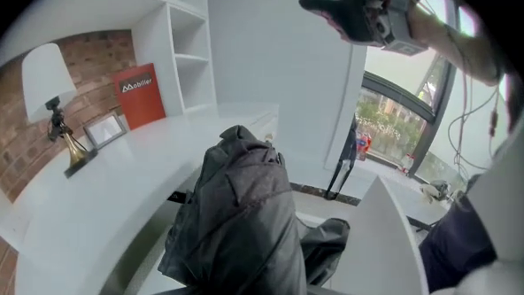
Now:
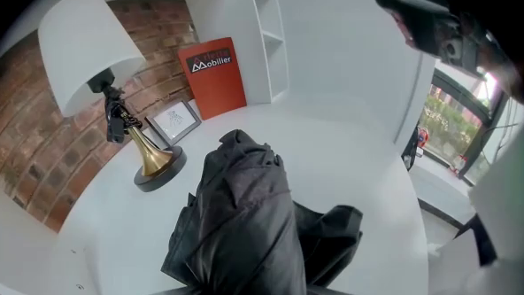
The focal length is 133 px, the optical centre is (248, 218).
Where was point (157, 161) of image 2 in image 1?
[77, 157]
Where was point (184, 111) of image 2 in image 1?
[114, 122]
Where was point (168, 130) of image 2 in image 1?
[98, 137]
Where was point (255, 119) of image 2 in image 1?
[157, 125]
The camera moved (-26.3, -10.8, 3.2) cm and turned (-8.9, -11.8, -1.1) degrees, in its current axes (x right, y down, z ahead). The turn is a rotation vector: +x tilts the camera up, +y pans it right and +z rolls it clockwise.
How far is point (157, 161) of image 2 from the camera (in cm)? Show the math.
Same point in image 1: (77, 157)
Lens distortion: too large to triangulate
Estimated depth ≈ 23.5 cm
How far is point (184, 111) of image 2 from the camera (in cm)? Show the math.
Same point in image 1: (114, 122)
Lens distortion: too large to triangulate
Estimated depth ≈ 33.7 cm
